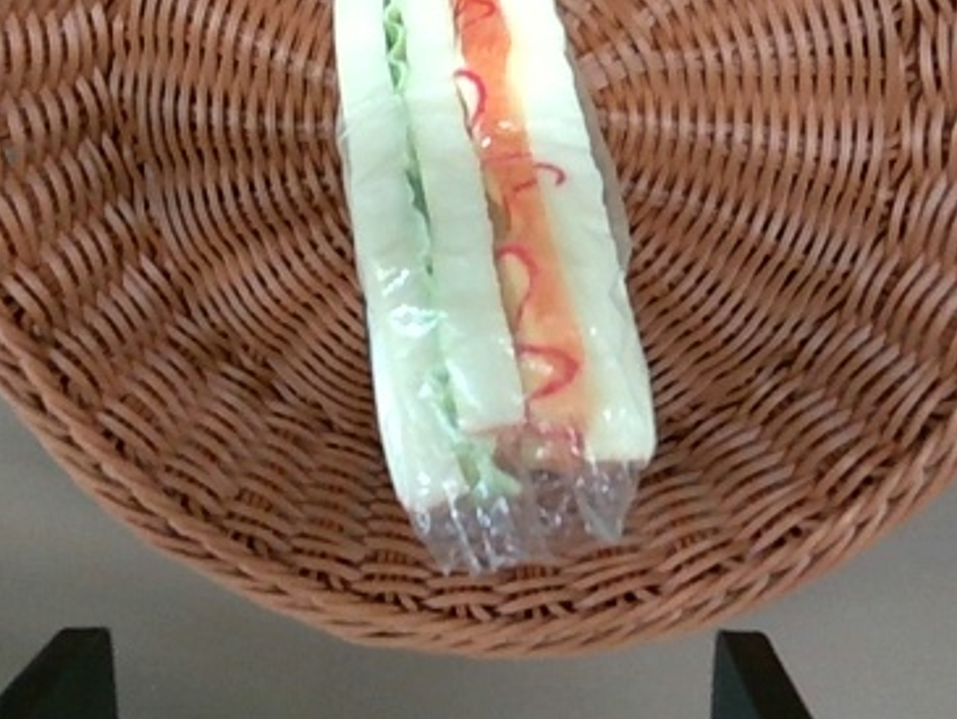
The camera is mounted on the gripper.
Q1. Suppose I mirror this picture across its vertical axis. Would the basket located at <861, 200> then appear on the right or left?
A1. left

Q2. Tapping the basket located at <861, 200> on its right edge sends it which way, away from the centre or toward the centre of the image?
A2. toward the centre

